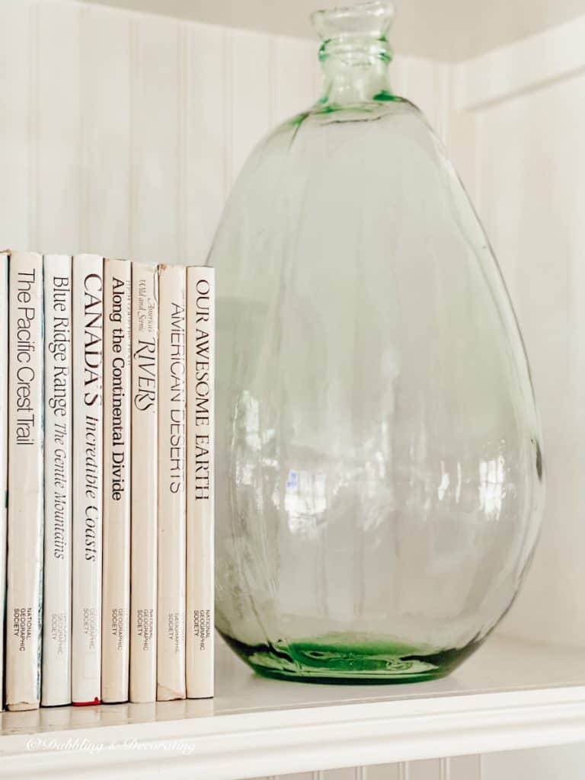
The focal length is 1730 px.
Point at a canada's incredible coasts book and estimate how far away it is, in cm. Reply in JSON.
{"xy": [87, 476], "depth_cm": 99.9}
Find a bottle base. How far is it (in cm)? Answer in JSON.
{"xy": [349, 660], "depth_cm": 105.5}
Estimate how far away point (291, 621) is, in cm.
105.8
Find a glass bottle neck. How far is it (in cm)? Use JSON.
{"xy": [355, 72], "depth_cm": 115.0}
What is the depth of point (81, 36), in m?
1.283
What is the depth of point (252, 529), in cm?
106.2
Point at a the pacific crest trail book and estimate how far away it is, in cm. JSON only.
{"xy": [24, 483], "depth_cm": 98.5}
